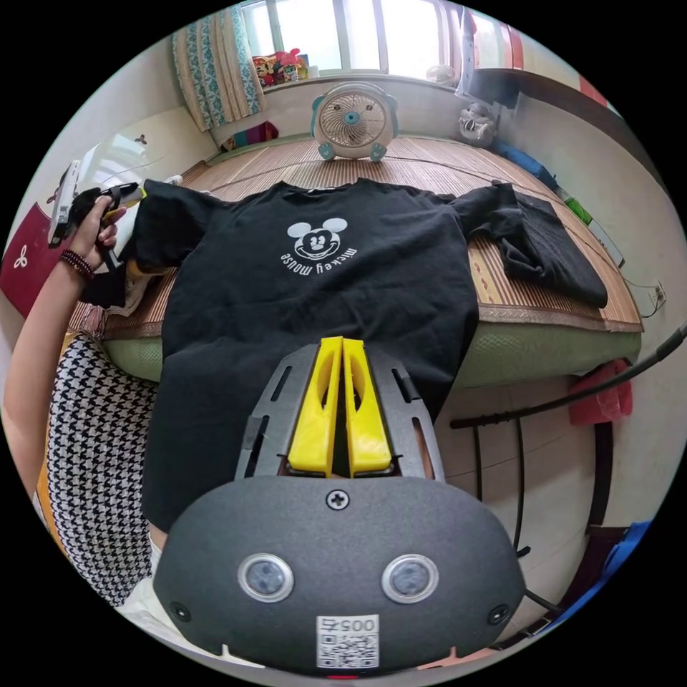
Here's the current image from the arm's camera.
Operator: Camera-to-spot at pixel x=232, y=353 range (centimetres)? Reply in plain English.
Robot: 30.3 cm, roughly.
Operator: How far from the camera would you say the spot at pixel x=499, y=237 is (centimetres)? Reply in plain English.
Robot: About 35.3 cm.
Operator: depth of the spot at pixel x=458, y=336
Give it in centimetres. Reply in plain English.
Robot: I'd say 27.2 cm.
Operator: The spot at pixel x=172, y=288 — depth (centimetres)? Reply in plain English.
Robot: I'd say 36.9 cm.
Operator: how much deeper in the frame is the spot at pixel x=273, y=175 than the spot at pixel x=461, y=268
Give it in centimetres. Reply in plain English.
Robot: My estimate is 31.3 cm.
